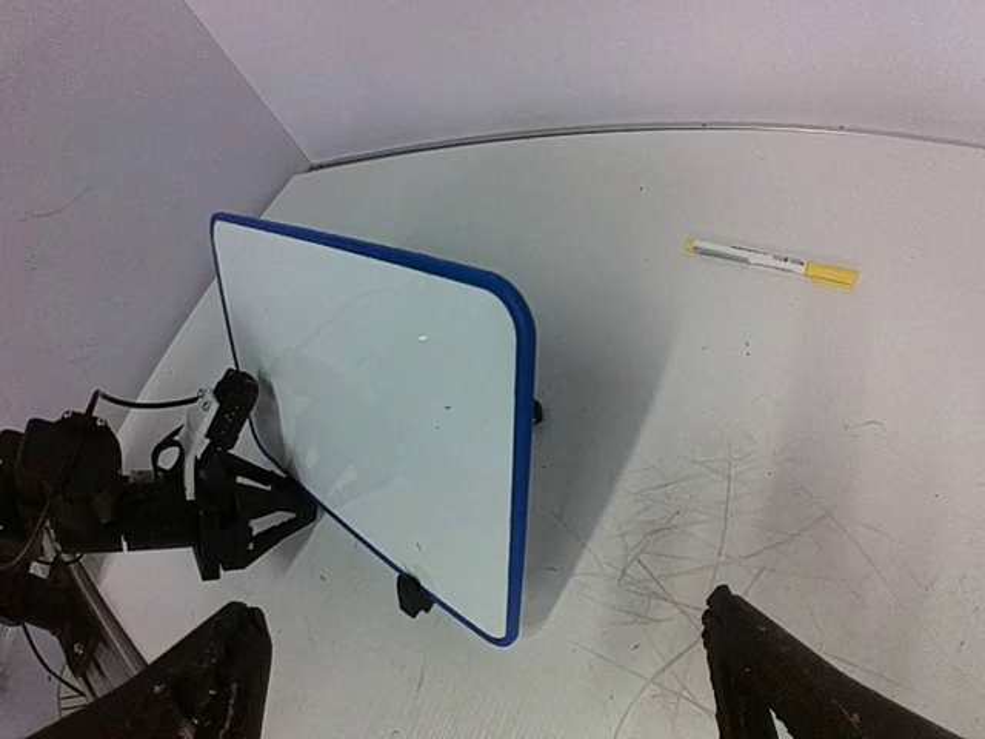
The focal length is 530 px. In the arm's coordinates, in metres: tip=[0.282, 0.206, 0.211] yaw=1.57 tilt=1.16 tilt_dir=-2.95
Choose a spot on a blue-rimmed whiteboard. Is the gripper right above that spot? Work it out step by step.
Blue-rimmed whiteboard: pixel (388, 354)
Going straight down, the gripper lands at: (644, 681)
Gap right in the picture ≈ -0.069 m
Gap up in the picture ≈ 0.131 m
Picture right, in the arm's axes = (cos(yaw), sin(yaw)) = (cos(1.57), sin(1.57)) = (0.001, 1.000)
Picture up, in the arm's axes = (-sin(yaw), cos(yaw)) = (-1.000, 0.001)
Move = gap right × picture right + gap up × picture up = -0.069 × (0.001, 1.000) + 0.131 × (-1.000, 0.001) = (-0.131, -0.069) m
New position = tip + move = (0.282, 0.206) + (-0.131, -0.069) = (0.151, 0.137) m
Length of the move = √((-0.131)² + (-0.069)²) = 0.148 m
Lined up (within 0.02 m)? 0.148 ≥ 0.02, so no
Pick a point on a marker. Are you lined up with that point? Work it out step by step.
Marker: pixel (828, 276)
Going straight down, the gripper lands at: (644, 681)
Gap right in the picture ≈ 0.186 m
Gap up in the picture ≈ 0.236 m
Picture right, in the arm's axes = (cos(yaw), sin(yaw)) = (cos(1.57), sin(1.57)) = (0.001, 1.000)
Picture up, in the arm's axes = (-sin(yaw), cos(yaw)) = (-1.000, 0.001)
Move = gap right × picture right + gap up × picture up = 0.186 × (0.001, 1.000) + 0.236 × (-1.000, 0.001) = (-0.236, 0.186) m
New position = tip + move = (0.282, 0.206) + (-0.236, 0.186) = (0.046, 0.392) m
Length of the move = √((-0.236)² + 0.186²) = 0.300 m
Lined up (within 0.02 m)? 0.300 ≥ 0.02, so no
